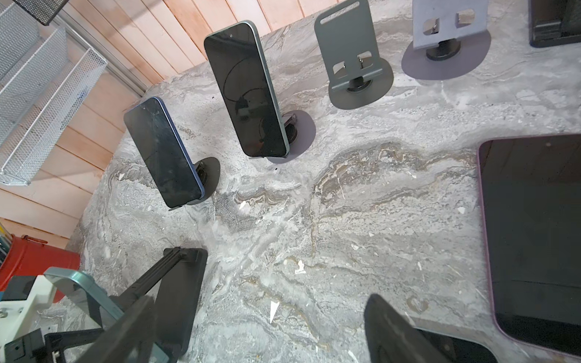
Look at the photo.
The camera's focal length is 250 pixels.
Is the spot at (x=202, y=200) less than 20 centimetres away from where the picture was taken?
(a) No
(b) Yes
a
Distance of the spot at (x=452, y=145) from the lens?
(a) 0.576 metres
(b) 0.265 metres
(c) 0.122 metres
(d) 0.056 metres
b
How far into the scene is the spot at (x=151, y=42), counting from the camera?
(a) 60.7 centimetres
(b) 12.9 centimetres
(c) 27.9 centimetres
a
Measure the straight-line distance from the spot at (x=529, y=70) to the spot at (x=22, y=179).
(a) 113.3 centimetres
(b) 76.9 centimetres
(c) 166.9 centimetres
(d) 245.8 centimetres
b
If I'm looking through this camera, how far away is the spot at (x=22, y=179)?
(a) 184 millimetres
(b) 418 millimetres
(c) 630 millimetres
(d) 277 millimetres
b
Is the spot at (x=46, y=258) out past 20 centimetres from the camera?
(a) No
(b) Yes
b
